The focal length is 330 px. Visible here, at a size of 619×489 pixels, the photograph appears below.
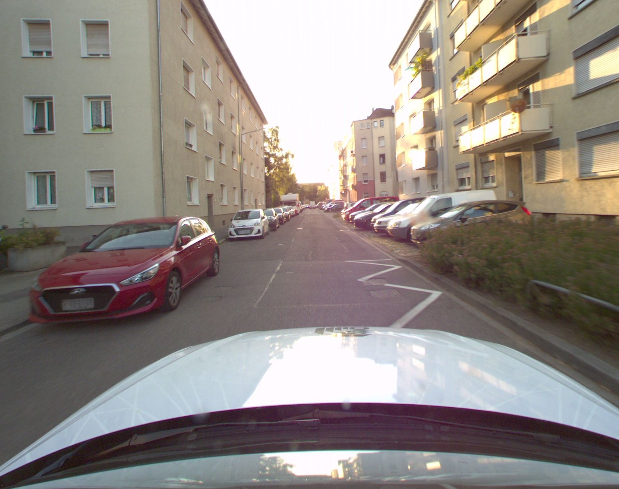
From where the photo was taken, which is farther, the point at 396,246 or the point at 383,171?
the point at 383,171

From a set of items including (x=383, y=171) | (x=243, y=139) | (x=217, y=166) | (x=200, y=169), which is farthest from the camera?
(x=383, y=171)

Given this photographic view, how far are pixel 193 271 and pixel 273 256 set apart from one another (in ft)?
13.7

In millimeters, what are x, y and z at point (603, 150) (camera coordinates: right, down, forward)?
(9477, -2932, 9659)

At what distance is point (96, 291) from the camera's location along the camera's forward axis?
16.1 ft

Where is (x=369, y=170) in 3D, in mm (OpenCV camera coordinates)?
(11799, -14294, 63094)

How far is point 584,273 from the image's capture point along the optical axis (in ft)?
12.6

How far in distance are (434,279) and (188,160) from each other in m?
15.5

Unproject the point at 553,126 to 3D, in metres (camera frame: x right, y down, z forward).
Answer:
(9.27, -4.36, 11.44)

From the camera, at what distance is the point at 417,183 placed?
28.5m

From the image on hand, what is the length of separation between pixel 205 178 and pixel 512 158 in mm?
17298

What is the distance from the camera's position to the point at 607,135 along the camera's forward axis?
371 inches

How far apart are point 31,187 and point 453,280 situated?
16.8 meters

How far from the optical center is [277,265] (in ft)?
30.2

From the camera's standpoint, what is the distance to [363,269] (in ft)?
26.4

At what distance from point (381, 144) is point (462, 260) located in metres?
60.0

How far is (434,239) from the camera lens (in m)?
7.29

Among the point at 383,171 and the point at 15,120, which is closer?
the point at 15,120

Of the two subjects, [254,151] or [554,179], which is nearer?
[554,179]

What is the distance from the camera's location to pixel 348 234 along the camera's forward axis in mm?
17825

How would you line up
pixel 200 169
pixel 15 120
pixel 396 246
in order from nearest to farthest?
1. pixel 396 246
2. pixel 15 120
3. pixel 200 169

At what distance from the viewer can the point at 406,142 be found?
2981 cm

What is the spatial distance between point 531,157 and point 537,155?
0.25m
